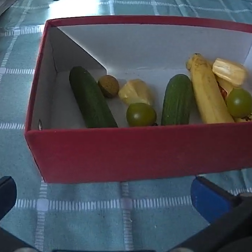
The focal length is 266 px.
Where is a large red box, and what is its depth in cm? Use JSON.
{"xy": [169, 153], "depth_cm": 24.2}
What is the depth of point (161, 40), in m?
0.355
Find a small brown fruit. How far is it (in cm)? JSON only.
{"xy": [109, 86], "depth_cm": 34.1}
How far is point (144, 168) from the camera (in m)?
0.262
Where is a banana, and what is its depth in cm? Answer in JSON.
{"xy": [209, 93], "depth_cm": 30.9}
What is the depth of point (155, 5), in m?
0.523
